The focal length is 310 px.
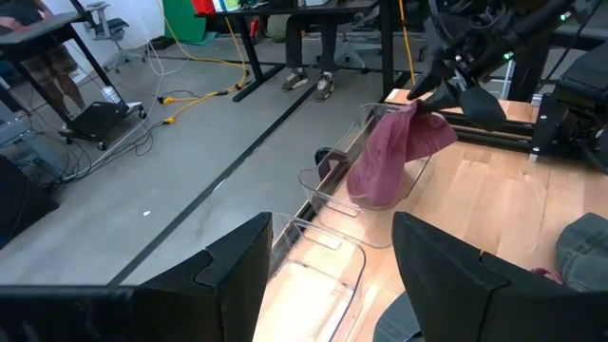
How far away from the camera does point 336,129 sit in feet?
7.771

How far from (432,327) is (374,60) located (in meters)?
3.322

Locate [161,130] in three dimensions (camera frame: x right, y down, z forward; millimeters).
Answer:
(-1404, -417, 2950)

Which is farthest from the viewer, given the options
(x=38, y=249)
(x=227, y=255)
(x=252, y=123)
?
(x=252, y=123)

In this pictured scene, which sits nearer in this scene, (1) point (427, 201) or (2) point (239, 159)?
(1) point (427, 201)

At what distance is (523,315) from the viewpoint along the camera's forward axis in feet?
0.152

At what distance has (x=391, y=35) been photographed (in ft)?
7.171

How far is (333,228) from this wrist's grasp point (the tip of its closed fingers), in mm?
445

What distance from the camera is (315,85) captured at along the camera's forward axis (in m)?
2.986

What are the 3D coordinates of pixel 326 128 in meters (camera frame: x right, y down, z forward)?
(0.152, -0.352, 2.400)

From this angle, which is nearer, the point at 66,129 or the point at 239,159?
the point at 239,159

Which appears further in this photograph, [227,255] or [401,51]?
[401,51]

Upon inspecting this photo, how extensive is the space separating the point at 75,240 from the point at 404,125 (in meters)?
2.369

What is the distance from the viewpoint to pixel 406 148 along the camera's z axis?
431mm

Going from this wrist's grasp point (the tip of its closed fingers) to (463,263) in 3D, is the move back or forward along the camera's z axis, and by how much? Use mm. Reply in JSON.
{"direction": "back", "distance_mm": 43}

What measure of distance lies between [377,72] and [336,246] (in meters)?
2.731

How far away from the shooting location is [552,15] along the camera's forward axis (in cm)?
33.4

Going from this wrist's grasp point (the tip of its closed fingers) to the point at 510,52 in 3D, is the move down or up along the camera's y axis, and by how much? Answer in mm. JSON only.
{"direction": "up", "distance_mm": 165}

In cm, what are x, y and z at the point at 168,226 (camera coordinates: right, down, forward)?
(-87.5, 33.3, 194.1)

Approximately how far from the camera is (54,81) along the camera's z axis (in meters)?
2.834

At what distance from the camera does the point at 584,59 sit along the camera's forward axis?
478mm

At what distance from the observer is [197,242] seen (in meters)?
1.785

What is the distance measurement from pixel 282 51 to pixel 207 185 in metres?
2.372

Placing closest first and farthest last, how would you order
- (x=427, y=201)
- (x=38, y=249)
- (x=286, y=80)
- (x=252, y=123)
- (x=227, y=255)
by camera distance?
(x=227, y=255) → (x=427, y=201) → (x=38, y=249) → (x=252, y=123) → (x=286, y=80)

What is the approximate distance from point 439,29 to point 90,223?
247.8cm

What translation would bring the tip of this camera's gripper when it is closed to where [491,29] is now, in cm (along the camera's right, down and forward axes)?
(21.0, -19.1, 25.4)

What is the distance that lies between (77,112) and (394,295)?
12.741ft
